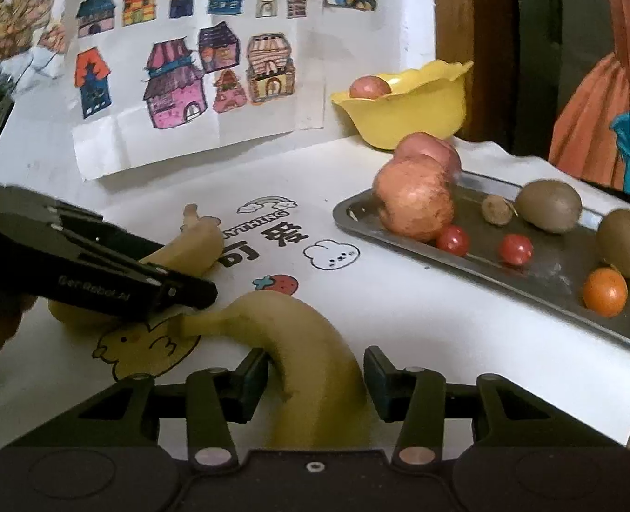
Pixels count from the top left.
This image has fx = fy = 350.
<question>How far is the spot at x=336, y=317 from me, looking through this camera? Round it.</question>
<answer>About 20 cm</answer>
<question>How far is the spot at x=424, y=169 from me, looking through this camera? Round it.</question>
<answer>About 23 cm</answer>
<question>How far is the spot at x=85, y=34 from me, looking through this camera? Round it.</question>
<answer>About 26 cm</answer>
